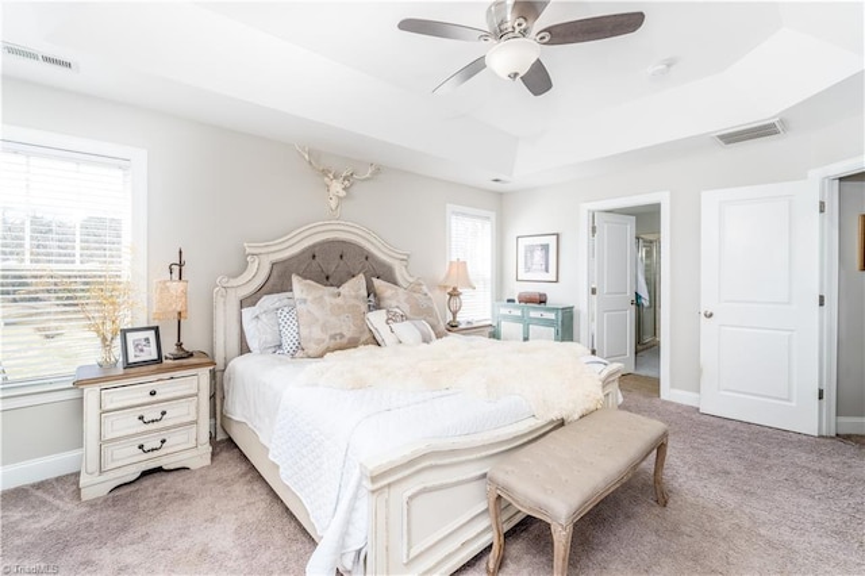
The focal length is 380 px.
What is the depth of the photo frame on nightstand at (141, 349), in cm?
244.1
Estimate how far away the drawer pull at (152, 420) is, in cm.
232.0
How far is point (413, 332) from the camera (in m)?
3.061
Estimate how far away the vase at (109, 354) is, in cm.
240.4
